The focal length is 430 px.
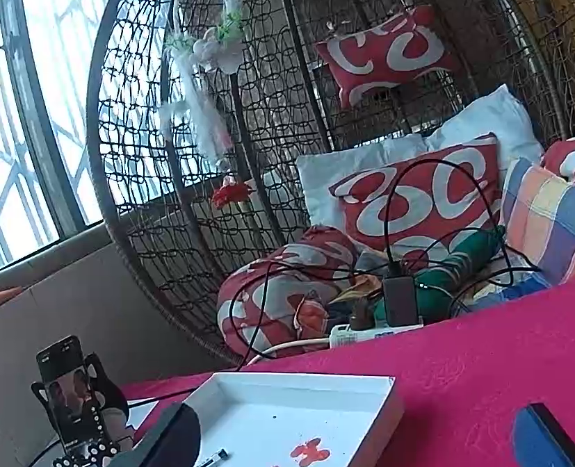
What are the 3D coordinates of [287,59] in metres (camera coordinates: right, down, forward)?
(-0.012, -0.450, 1.043)

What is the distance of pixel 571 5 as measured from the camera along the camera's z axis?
2.031ft

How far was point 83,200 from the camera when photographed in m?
0.968

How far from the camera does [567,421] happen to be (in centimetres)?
24.2

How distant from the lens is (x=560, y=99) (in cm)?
74.0

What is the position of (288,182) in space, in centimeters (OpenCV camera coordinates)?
(0.2, -12.7, 106.3)

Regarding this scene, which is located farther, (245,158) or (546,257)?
(245,158)

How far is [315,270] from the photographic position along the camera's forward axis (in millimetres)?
729

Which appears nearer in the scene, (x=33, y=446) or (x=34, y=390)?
(x=34, y=390)

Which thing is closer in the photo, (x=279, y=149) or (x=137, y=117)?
(x=137, y=117)

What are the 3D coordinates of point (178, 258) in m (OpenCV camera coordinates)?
(-0.203, 0.042, 0.774)

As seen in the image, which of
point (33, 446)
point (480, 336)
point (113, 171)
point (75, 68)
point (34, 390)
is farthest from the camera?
point (75, 68)

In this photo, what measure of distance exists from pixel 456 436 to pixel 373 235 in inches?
23.81

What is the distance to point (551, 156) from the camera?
0.543 meters

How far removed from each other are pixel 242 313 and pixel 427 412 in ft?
1.116

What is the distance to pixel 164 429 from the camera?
0.309 ft

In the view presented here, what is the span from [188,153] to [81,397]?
591mm

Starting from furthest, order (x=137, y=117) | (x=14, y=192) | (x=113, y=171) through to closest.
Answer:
(x=14, y=192) > (x=137, y=117) > (x=113, y=171)

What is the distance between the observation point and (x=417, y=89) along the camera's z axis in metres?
1.041

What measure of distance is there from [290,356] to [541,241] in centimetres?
38.4

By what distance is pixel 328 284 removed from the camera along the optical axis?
703mm

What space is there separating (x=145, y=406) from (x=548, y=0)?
1142 mm

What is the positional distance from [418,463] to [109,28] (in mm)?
800
